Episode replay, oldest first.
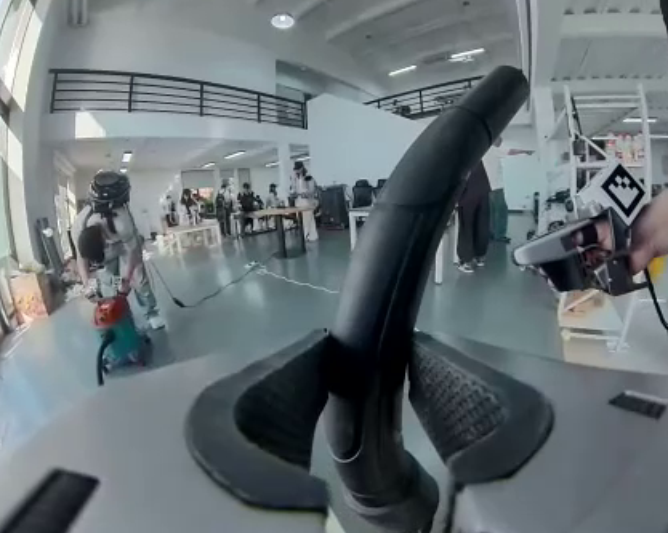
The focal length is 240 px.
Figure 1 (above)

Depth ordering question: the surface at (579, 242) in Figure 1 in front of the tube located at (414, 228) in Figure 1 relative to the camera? nope
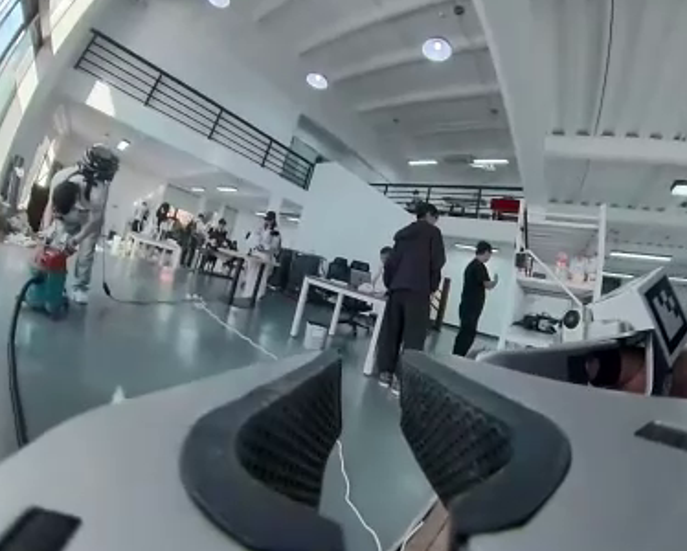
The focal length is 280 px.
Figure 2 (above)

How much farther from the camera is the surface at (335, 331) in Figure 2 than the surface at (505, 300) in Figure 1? 2.33 m
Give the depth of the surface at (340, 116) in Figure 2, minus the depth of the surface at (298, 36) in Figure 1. 2.64 m
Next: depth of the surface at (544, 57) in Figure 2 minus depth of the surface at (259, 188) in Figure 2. approximately -5.46 m
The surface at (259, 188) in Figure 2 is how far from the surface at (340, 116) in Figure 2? approximately 3.65 m
